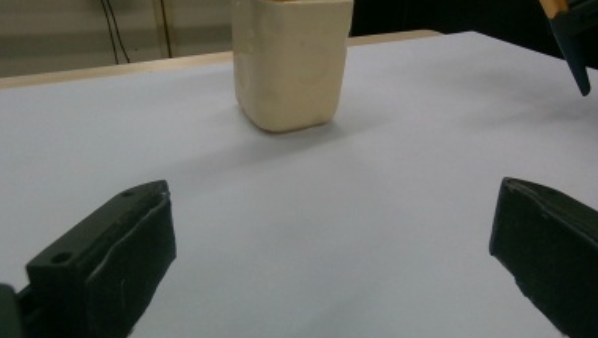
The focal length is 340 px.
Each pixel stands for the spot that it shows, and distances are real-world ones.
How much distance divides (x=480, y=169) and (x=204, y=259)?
22.9 centimetres

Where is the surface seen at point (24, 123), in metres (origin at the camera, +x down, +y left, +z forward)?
(-0.039, 0.237, 0.292)

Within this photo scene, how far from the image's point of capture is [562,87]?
0.45 metres

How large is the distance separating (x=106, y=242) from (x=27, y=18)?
1433 millimetres

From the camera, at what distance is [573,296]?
0.06 metres

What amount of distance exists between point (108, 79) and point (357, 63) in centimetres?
30.9

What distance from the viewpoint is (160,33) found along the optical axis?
1.37 metres

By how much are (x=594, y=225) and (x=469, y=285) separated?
145 mm

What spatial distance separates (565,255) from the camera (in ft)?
0.21

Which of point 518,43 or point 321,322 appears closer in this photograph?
point 321,322

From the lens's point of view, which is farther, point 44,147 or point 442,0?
point 442,0

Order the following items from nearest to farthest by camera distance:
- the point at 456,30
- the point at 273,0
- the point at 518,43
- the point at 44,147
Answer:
the point at 273,0 < the point at 44,147 < the point at 518,43 < the point at 456,30

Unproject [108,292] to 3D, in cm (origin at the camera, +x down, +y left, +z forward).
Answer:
(2.2, 3.4, 6.1)

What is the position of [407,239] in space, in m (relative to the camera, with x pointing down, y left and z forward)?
(0.044, -0.068, 0.215)

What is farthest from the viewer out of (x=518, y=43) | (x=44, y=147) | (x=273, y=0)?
(x=518, y=43)

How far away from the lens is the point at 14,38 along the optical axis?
1.11 m

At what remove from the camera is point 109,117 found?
31.0cm

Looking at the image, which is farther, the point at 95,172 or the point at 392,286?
the point at 95,172

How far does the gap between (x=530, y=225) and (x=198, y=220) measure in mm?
183

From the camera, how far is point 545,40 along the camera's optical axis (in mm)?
1023

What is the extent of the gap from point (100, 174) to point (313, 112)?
0.18 metres

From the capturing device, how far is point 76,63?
4.089 feet

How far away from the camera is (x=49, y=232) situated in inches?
7.82
